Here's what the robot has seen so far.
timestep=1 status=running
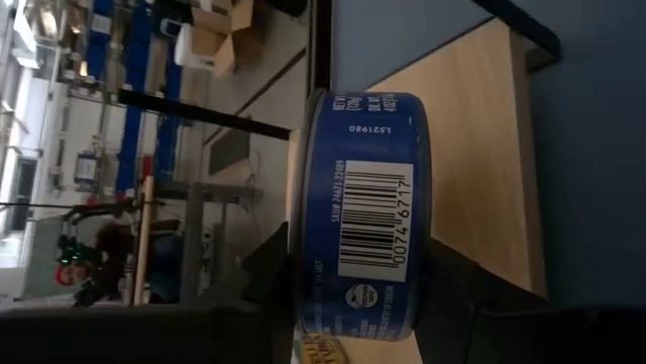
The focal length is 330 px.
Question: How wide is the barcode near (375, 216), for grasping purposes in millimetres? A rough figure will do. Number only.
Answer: 16

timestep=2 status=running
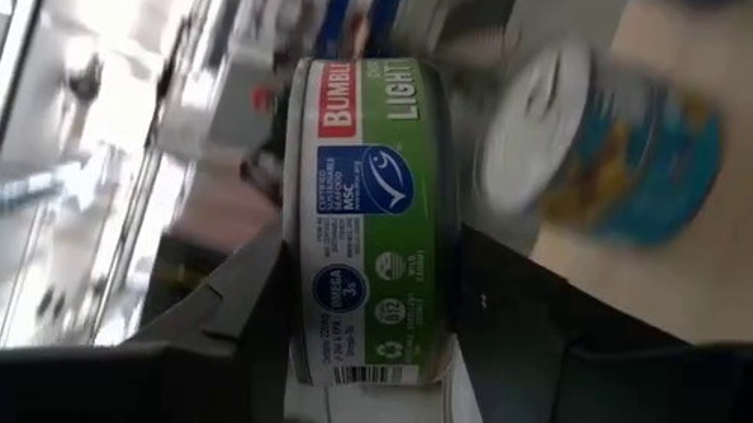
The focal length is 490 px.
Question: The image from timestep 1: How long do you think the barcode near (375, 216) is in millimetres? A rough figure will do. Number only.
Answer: 28

